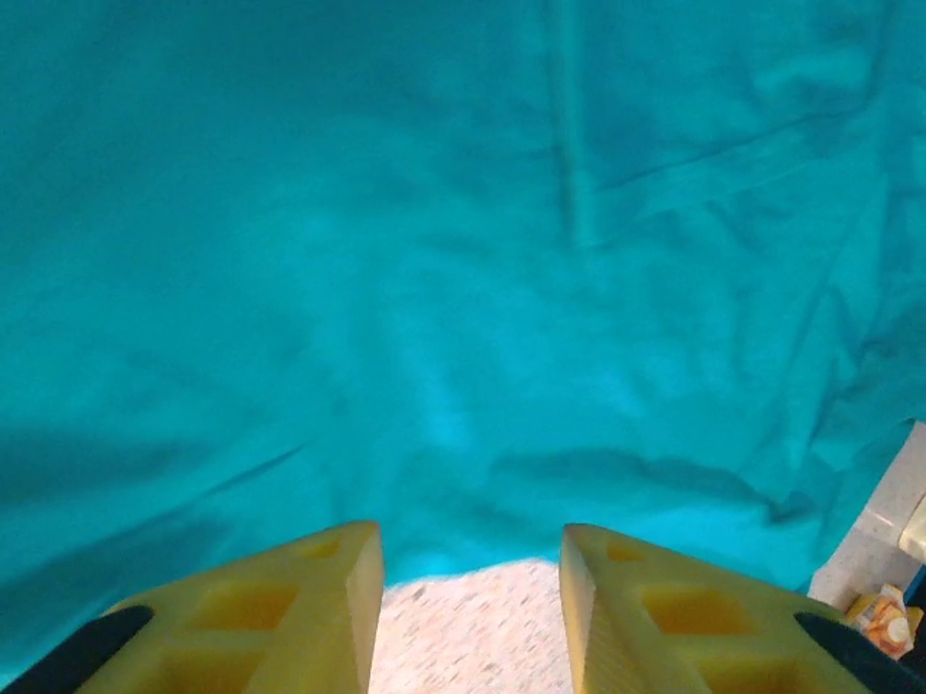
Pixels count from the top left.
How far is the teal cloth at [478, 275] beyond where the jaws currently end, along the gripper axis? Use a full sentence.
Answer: The approach-axis offset between the TCP and the teal cloth at [478, 275] is 10.9 cm.
